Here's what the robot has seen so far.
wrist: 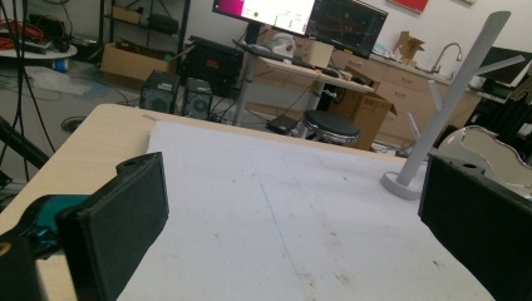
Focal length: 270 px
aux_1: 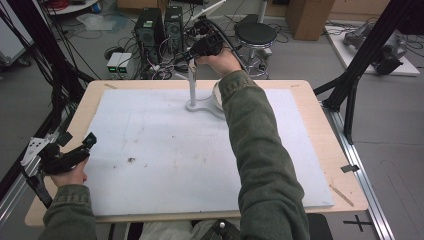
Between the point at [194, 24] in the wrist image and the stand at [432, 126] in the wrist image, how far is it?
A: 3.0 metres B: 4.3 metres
A
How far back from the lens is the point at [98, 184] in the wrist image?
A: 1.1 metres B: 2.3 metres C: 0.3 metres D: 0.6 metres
C
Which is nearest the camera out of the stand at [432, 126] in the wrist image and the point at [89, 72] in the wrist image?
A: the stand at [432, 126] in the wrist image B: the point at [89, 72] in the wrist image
A
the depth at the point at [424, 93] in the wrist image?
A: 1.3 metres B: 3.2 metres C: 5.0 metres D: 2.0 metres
B
